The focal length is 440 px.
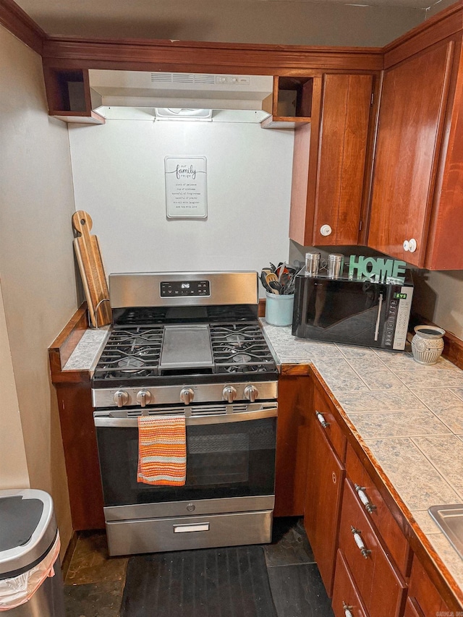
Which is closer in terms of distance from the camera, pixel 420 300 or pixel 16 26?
pixel 16 26

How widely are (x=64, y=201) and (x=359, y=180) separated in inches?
50.7

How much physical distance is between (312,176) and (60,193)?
1086 millimetres

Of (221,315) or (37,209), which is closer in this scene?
(37,209)

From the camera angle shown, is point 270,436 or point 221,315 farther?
point 221,315

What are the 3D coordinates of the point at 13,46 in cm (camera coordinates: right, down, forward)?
(-70, -84, 141)

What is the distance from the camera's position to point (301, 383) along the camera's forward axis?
177 cm

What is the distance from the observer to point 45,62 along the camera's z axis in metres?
1.68

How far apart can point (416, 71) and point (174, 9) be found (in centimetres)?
107

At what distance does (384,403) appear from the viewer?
56.5 inches

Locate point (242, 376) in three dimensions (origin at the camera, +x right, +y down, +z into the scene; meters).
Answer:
(0.04, 0.27, 1.70)

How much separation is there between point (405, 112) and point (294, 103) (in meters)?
0.62

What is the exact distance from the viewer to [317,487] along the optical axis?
5.53ft

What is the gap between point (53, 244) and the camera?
69.1 inches

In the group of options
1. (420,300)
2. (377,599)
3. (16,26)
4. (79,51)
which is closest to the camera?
(377,599)

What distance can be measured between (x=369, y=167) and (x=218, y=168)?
71cm

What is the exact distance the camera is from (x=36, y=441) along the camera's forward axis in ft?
4.97

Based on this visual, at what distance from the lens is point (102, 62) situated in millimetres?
1691

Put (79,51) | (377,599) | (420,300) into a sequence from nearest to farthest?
(377,599), (79,51), (420,300)

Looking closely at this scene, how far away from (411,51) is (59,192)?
1.46 meters

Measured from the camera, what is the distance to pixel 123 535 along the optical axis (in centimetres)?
183

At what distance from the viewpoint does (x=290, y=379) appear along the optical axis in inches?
69.2

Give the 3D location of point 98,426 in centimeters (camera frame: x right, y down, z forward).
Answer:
(-51, 45, 168)
